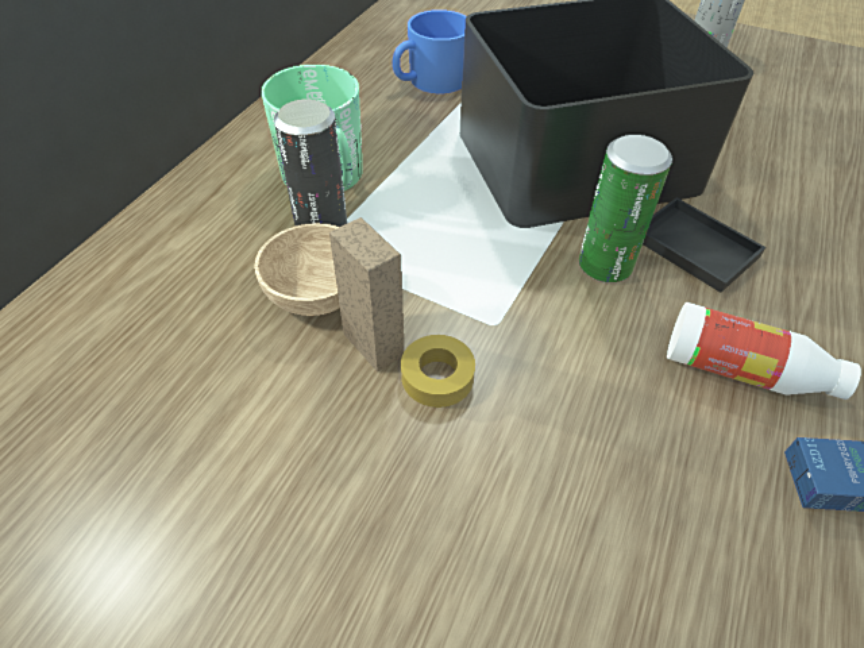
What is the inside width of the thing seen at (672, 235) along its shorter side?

about 6.9 centimetres

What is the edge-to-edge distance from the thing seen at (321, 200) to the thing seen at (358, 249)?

about 10.8 centimetres

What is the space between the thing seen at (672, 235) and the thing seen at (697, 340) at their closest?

about 6.4 centimetres

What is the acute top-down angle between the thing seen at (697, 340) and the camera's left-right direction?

about 22°

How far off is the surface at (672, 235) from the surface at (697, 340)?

about 17.7 centimetres

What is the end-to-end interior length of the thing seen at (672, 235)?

about 9.8 centimetres

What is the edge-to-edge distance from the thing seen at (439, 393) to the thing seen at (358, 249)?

about 0.5 centimetres

